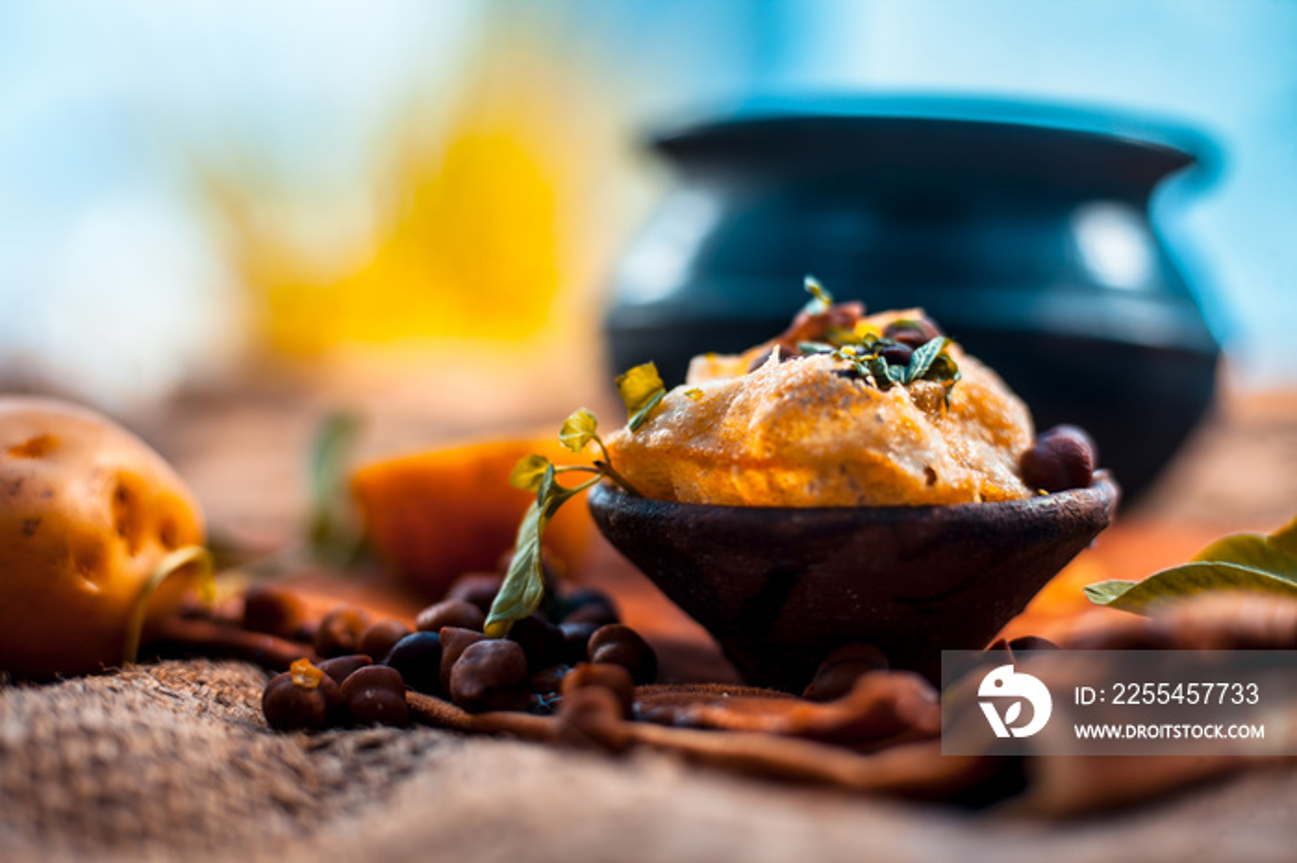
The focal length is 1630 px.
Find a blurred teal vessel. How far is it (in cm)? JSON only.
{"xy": [940, 249], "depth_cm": 36.5}
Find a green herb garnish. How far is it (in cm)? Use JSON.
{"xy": [558, 495], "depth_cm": 22.8}
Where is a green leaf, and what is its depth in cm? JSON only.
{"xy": [528, 558], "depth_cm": 22.7}
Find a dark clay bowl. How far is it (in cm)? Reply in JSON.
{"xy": [853, 573], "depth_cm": 20.9}
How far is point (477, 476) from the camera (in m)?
0.318
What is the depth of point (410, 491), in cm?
32.1
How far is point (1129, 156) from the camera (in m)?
0.372
